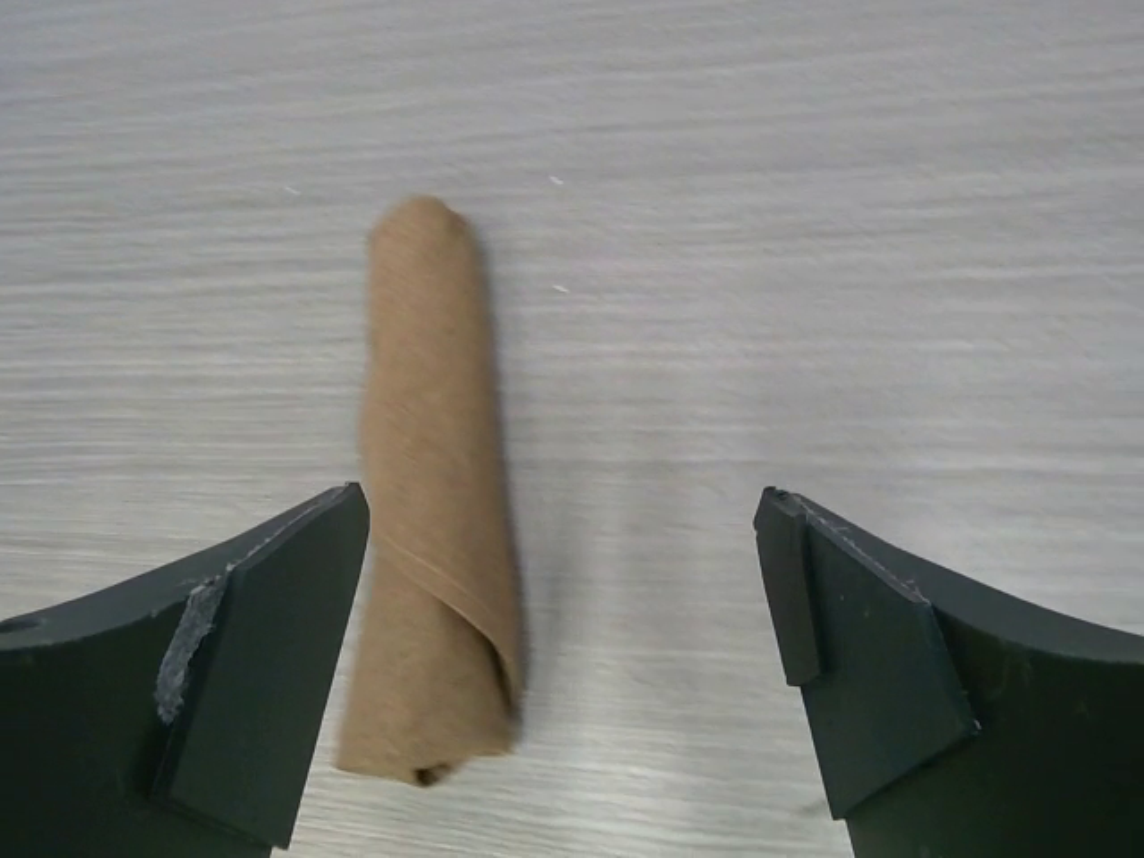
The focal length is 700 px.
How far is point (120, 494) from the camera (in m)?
0.361
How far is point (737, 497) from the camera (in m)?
0.306
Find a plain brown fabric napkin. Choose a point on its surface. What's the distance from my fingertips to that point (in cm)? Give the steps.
Where the fingertips would meet: at (561, 512), depth ≈ 14.9 cm
Plain brown fabric napkin: at (435, 689), depth ≈ 26.3 cm
Ahead = object depth - fingertip depth = 26.3 - 14.9 = 11.4 cm
Right of the fingertips ≈ -5.0 cm
Down from the fingertips ≈ 8.0 cm
Straight-line distance = √(ahead² + right² + down²) = √(11.4² + (-5.0)² + 8.0²) = 14.8 cm
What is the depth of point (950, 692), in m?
0.079
